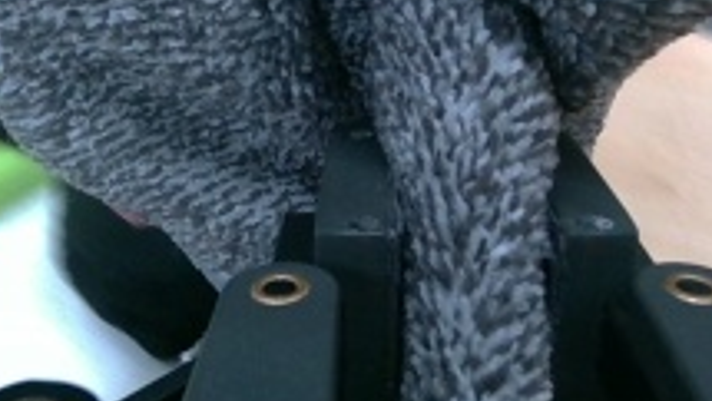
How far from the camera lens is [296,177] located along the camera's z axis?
100 millimetres

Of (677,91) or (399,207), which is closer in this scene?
(399,207)

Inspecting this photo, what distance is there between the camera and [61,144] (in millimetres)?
106

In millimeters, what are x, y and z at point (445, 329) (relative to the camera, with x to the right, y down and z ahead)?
(10, 14, 79)

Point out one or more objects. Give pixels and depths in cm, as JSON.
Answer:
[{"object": "towel", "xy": [432, 67], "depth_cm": 8.0}]

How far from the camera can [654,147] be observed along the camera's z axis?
268 millimetres

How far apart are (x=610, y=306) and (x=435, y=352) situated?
0.019 m

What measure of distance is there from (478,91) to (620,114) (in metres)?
0.223

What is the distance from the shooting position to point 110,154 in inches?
4.07

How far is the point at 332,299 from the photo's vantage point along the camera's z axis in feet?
0.238

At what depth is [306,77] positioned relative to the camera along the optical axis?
9.5 cm

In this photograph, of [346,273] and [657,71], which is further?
[657,71]

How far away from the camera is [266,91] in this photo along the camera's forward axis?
0.315 ft

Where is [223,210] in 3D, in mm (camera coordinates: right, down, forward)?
(-18, 1, 98)

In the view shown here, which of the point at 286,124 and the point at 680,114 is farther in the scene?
the point at 680,114

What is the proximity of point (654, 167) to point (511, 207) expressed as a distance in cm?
21.0

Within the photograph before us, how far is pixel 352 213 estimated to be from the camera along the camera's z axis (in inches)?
3.20
